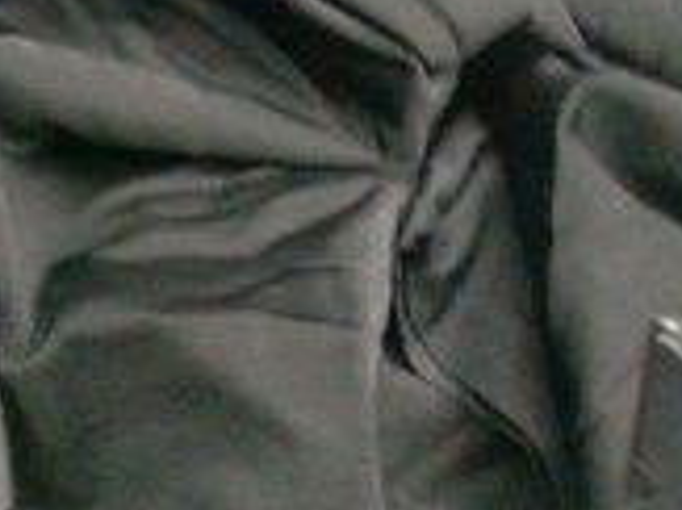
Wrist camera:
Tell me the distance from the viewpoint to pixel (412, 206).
5.0 in.
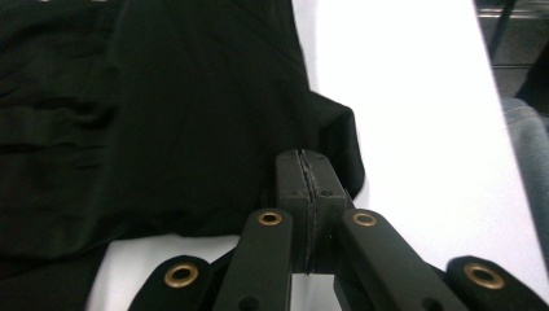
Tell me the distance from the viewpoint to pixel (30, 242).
3.7 in.
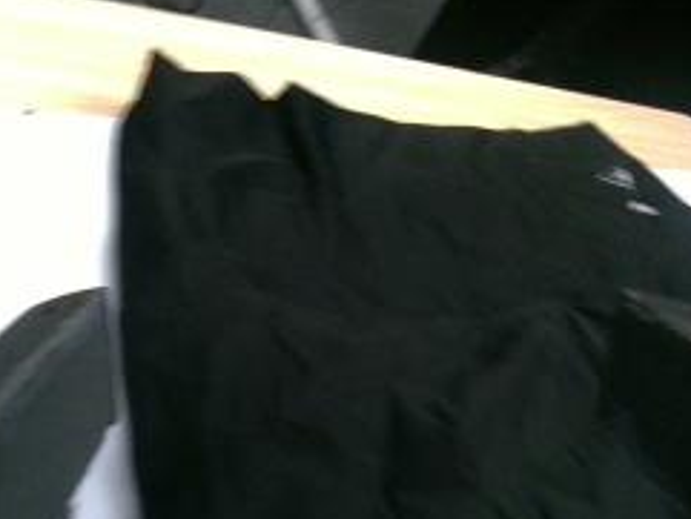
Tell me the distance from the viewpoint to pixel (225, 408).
6.7 in.
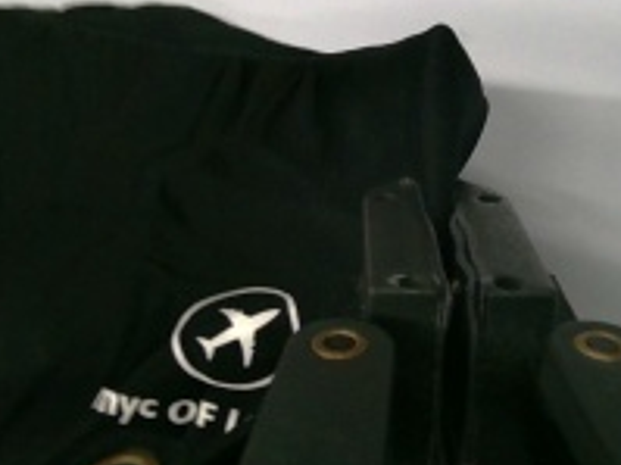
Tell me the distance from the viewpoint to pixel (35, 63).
9.0 in.
